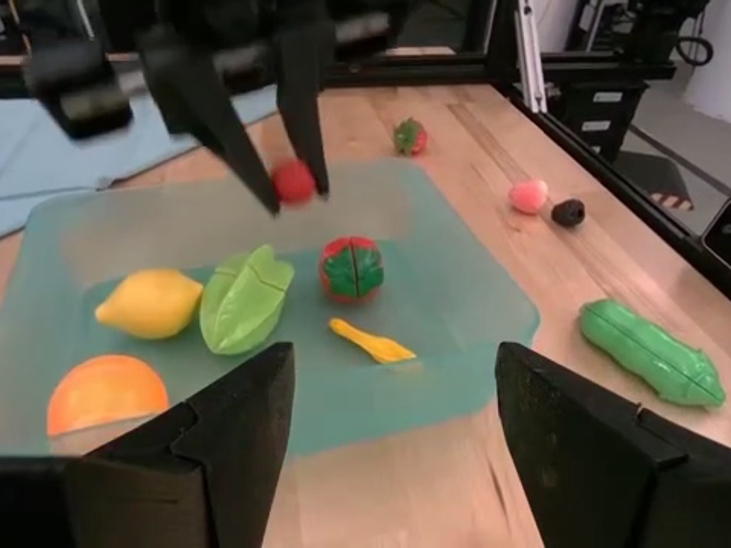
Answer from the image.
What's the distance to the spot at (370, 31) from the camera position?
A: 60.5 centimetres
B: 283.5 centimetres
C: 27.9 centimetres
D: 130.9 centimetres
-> C
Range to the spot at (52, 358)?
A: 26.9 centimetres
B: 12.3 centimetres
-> A
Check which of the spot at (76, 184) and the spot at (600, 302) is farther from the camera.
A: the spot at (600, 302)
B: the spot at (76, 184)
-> B
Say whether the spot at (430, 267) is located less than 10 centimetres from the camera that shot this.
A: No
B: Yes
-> A
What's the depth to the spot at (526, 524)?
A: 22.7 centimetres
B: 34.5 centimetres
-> A
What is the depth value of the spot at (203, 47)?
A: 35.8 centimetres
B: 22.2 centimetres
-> B
